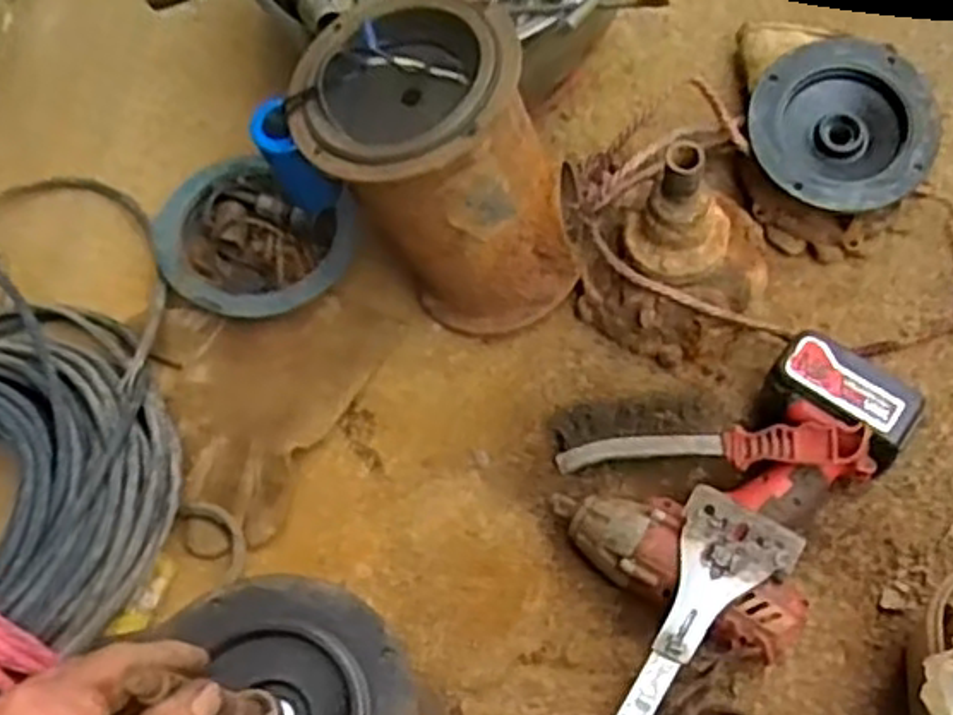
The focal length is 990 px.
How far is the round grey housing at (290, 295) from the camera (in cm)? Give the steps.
Opposite edges: (152, 235), (357, 235)
Real size across the view ≈ 17.0 cm
Size in the image = 357 − 152 = 205 px
Depth = focal length × real size / size in the image = 990 × 17.0 / 205 = 82.1 cm
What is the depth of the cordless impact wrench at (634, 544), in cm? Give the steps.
Opposite edges: (807, 331), (650, 601)
Real size across the view ≈ 23.2 cm
Size in the image = √((807 − 650)² + (601 − 331)²) = 312 px
Depth = focal length × real size / size in the image = 990 × 23.2 / 312 = 73.6 cm
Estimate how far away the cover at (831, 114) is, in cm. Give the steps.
Opposite edges: (745, 125), (940, 125)
Real size across the view ≈ 16.0 cm
Size in the image = 940 − 745 = 195 px
Depth = focal length × real size / size in the image = 990 × 16.0 / 195 = 81.2 cm
